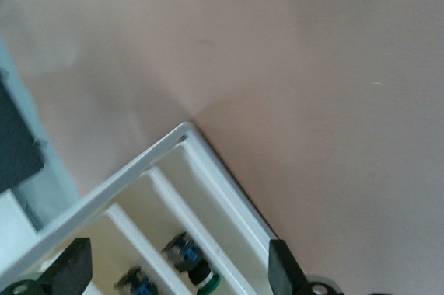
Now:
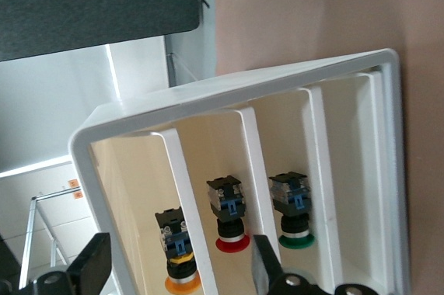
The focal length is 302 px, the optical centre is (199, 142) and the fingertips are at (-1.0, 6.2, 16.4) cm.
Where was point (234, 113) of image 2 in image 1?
[104, 216]
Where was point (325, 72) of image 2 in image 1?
[152, 155]
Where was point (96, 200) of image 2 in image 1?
out of view
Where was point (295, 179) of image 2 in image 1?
[179, 240]
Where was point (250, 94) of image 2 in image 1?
[107, 195]
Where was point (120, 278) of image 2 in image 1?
out of view
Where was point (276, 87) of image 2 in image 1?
[123, 181]
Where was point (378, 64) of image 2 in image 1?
[183, 134]
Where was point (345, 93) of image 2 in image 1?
[176, 161]
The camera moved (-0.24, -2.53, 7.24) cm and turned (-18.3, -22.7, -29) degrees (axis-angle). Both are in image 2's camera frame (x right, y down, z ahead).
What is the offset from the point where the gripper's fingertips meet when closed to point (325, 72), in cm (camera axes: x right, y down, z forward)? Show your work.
In image 1: (152, 155)
Lens distortion: small
Corrected for the turn = (152, 155) rotated by (18.3, 22.7, 29) degrees = (295, 64)
Parallax in x = 295 - 325 = -30 px
Pixels from centre = 295 - 199 = 96 px
Depth = (focal length · move right - pixels from centre · move ahead) / parallax = (302 · (-0.24) - 96 · 7.24) / (-30) = (-72.48 - 695.04) / (-30) = -767.52 / (-30) = 25.6 cm
Right of the camera = (x - centre x) · depth / focal length = (325 - 199) · 25.6 / 302 = 10.7 cm
Down from the camera = (y - centre y) · depth / focal length = (72 - 142) · 25.6 / 302 = -5.9 cm
From the fingertips = (right, down, depth) - fingertips = (10.7, -5.9, 25.6) - (-1.0, 6.2, 16.4) = (11.7, -12.1, 9.2) cm
Would closing now pinch that exact spot? no
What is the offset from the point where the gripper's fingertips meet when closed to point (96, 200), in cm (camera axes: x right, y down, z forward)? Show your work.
In image 1: out of view, so can't triangulate
Depth by eye ≈ 21.4 cm
Right of the camera = (x - centre x) · depth / focal length = (96 - 199) · 21.4 / 302 = -7.3 cm
Down from the camera = (y - centre y) · depth / focal length = (200 - 142) · 21.4 / 302 = 4.1 cm
From the fingertips = (right, down, depth) - fingertips = (-7.3, 4.1, 21.4) - (-1.0, 6.2, 16.4) = (-6.3, -2.1, 5.0) cm
Would closing now pinch that exact spot? no
